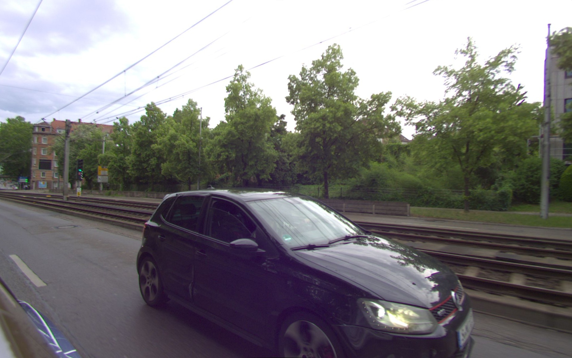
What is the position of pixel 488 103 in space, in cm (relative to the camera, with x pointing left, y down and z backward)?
(-1129, -393, -1620)

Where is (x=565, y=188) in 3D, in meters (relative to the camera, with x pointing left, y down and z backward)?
(-18.65, 0.64, -19.55)

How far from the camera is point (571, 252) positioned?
611 centimetres

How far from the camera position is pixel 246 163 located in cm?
2951

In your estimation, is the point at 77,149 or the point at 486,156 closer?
the point at 486,156

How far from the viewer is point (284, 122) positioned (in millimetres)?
35111

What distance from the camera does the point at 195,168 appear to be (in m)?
35.0

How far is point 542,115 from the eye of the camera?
16125mm

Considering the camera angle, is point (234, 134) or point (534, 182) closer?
point (534, 182)

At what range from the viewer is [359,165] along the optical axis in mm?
21640

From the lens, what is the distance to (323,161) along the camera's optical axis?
2204cm

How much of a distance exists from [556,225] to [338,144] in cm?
1249

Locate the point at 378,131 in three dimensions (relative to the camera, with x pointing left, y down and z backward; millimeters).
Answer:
(-7426, -3463, -22766)

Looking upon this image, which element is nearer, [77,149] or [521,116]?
[521,116]

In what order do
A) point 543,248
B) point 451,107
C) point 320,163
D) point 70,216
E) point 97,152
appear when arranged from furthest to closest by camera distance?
1. point 97,152
2. point 320,163
3. point 451,107
4. point 70,216
5. point 543,248

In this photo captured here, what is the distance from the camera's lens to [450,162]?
1619 centimetres

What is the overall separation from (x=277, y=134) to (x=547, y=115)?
21688mm

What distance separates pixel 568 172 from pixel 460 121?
1026cm

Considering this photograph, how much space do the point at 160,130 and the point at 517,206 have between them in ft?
130

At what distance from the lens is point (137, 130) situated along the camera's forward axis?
41218mm

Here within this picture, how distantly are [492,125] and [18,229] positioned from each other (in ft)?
65.3

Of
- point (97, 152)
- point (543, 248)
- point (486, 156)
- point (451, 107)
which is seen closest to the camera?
point (543, 248)

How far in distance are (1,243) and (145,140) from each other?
3619 cm
